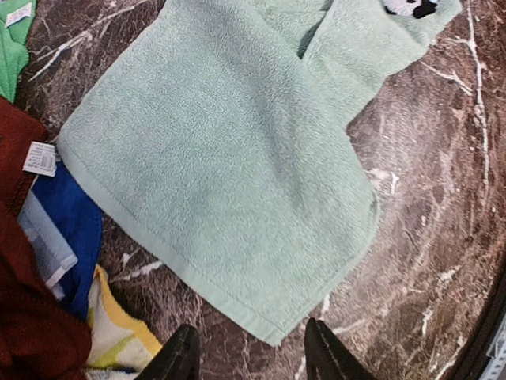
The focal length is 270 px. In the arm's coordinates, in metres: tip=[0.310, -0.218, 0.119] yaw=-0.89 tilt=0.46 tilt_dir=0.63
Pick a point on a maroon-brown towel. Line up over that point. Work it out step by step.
Maroon-brown towel: at (20, 130)
Where the gripper would land: (248, 269)
Error right in the picture ~ -0.187 m
Error up in the picture ~ 0.110 m
Picture right, in the arm's axes = (cos(yaw), sin(yaw)) = (cos(-0.89), sin(-0.89)) = (0.629, -0.777)
Picture up, in the arm's axes = (-sin(yaw), cos(yaw)) = (0.777, 0.629)
Move = error right * picture right + error up * picture up = -0.187 * (0.629, -0.777) + 0.110 * (0.777, 0.629) = (-0.032, 0.214) m
New position = tip + move = (0.310, -0.218) + (-0.032, 0.214) = (0.278, -0.004) m
Distance to move = sqrt((-0.032)**2 + 0.214**2) = 0.216 m
Lined up before the move (within 0.02 m)? 0.216 >= 0.02, so no
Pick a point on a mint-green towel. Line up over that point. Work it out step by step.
Mint-green towel: at (208, 142)
Where the gripper would land: (248, 269)
Error right in the picture ~ -0.028 m
Error up in the picture ~ 0.094 m
Picture right, in the arm's axes = (cos(yaw), sin(yaw)) = (cos(-0.89), sin(-0.89)) = (0.629, -0.777)
Picture up, in the arm's axes = (-sin(yaw), cos(yaw)) = (0.777, 0.629)
Move = error right * picture right + error up * picture up = -0.028 * (0.629, -0.777) + 0.094 * (0.777, 0.629) = (0.055, 0.081) m
New position = tip + move = (0.310, -0.218) + (0.055, 0.081) = (0.365, -0.137) m
Distance to move = sqrt(0.055**2 + 0.081**2) = 0.098 m
Lined up before the move (within 0.02 m)? 0.098 >= 0.02, so no
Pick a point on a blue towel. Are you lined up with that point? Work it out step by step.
Blue towel: at (69, 207)
Where the gripper would land: (248, 269)
Error right in the picture ~ -0.141 m
Error up in the picture ~ 0.046 m
Picture right, in the arm's axes = (cos(yaw), sin(yaw)) = (cos(-0.89), sin(-0.89)) = (0.629, -0.777)
Picture up, in the arm's axes = (-sin(yaw), cos(yaw)) = (0.777, 0.629)
Move = error right * picture right + error up * picture up = -0.141 * (0.629, -0.777) + 0.046 * (0.777, 0.629) = (-0.053, 0.138) m
New position = tip + move = (0.310, -0.218) + (-0.053, 0.138) = (0.257, -0.080) m
Distance to move = sqrt((-0.053)**2 + 0.138**2) = 0.148 m
Lined up (within 0.02 m)? 0.148 >= 0.02, so no
